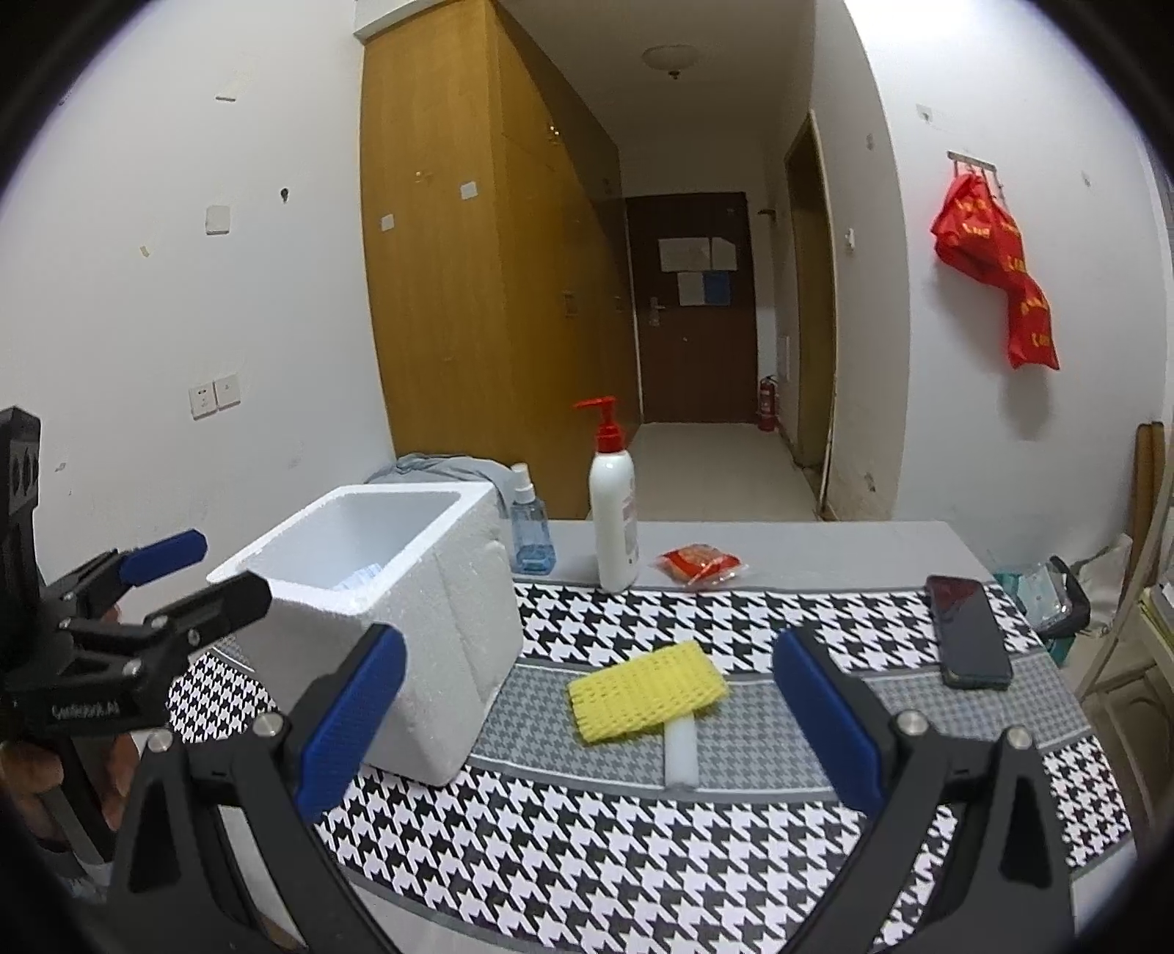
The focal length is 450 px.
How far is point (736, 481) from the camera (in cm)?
262.4
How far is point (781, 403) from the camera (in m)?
3.274
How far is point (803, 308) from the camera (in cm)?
233.3
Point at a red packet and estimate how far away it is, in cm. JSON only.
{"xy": [701, 566], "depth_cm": 45.7}
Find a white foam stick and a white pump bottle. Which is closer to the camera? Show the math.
White foam stick: pixel (679, 749), depth ≈ 26.8 cm
White pump bottle: pixel (613, 514), depth ≈ 43.3 cm
Comparison: 26.8 < 43.3
Answer: white foam stick
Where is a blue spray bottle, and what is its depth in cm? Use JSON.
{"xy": [530, 533], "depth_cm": 50.4}
